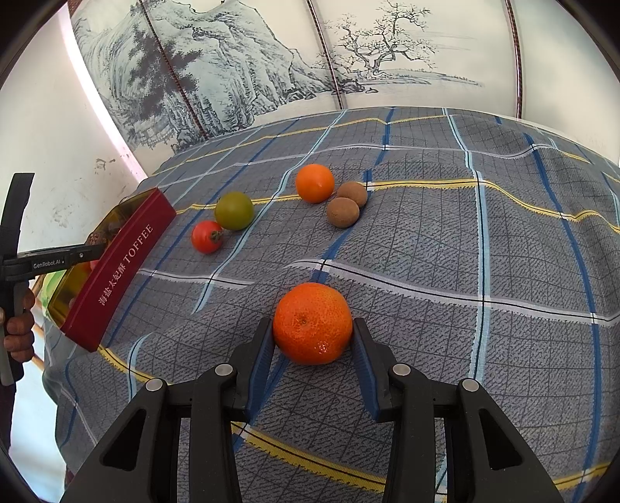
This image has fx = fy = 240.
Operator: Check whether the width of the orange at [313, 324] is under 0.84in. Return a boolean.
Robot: False
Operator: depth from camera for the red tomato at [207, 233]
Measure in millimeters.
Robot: ~197mm.
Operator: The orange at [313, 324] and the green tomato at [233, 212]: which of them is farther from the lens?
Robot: The green tomato.
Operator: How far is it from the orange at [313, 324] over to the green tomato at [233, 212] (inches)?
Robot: ~5.7in.
